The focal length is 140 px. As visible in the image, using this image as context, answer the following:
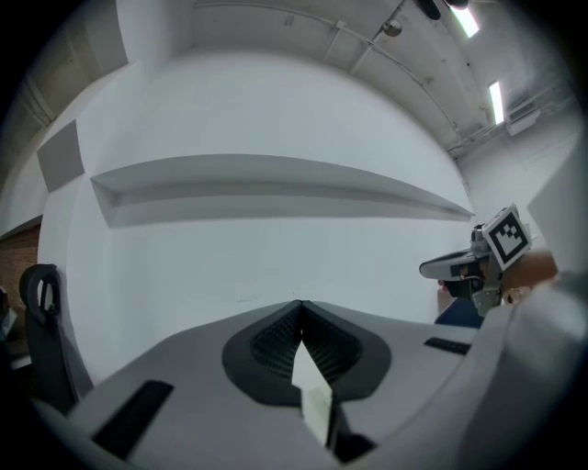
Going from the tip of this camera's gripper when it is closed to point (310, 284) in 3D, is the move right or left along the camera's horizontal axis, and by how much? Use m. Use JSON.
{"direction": "right", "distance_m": 0.042}

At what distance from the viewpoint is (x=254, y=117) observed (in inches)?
15.53

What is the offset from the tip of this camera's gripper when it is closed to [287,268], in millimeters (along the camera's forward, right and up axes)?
(381, -43, -68)

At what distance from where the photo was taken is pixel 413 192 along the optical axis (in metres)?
0.735

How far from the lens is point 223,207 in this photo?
46.3 centimetres

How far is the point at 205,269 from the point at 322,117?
73.1 centimetres

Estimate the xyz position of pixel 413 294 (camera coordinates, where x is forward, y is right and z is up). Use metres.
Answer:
(0.689, 0.746, -0.379)

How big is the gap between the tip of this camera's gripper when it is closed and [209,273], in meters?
0.425

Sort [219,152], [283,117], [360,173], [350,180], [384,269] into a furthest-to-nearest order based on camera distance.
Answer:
[384,269] > [350,180] > [360,173] > [283,117] > [219,152]

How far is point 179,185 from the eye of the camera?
417 mm

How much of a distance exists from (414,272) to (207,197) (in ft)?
3.921

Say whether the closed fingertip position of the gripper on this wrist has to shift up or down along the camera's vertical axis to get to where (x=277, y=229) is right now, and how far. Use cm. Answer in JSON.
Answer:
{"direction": "up", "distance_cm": 7.2}

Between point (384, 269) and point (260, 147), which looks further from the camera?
point (384, 269)

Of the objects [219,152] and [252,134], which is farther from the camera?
[252,134]

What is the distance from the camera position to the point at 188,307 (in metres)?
0.357

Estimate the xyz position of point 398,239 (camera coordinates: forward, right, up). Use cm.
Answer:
(72.5, 60.8, -2.5)

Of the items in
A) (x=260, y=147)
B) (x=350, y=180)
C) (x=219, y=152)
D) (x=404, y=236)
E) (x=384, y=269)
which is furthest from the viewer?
(x=404, y=236)

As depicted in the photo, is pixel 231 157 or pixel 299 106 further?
pixel 299 106

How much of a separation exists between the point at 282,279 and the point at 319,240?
212mm

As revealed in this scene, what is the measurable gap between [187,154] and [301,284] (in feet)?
1.838

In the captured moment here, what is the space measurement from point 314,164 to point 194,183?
45.1 cm

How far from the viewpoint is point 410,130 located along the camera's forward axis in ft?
2.122

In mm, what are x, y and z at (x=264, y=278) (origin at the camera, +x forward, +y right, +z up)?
(458, -112, -151)

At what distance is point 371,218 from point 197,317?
871 millimetres

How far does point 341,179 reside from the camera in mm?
568

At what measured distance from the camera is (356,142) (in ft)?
1.684

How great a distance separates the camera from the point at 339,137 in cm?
48.6
